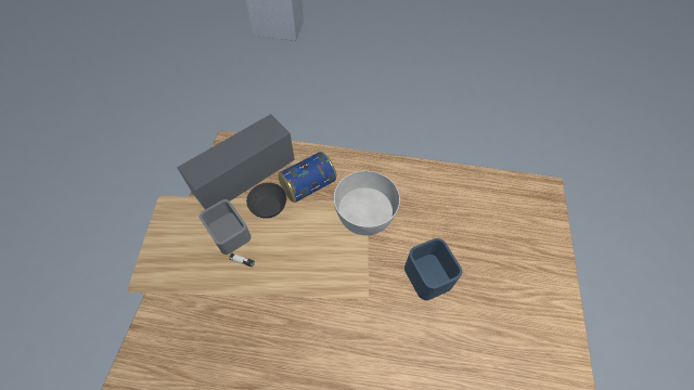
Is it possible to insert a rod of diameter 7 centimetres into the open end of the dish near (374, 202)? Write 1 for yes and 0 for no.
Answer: 1
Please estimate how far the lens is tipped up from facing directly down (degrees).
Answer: 32
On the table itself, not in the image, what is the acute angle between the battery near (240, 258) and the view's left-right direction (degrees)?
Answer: 19
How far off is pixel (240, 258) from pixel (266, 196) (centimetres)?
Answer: 15
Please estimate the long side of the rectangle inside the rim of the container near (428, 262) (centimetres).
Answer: 8
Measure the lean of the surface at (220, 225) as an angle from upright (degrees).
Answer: 89
